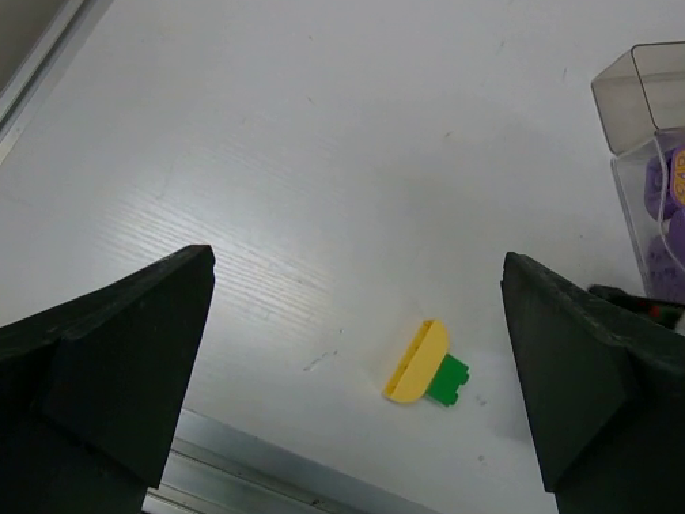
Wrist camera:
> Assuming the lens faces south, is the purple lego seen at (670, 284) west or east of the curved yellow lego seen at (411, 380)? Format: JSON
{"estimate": "west"}
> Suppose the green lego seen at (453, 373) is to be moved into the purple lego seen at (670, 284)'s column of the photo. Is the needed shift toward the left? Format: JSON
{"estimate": "no"}
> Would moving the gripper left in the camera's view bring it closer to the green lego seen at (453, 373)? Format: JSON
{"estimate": "no"}
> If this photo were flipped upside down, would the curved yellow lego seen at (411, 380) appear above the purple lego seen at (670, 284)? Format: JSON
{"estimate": "yes"}
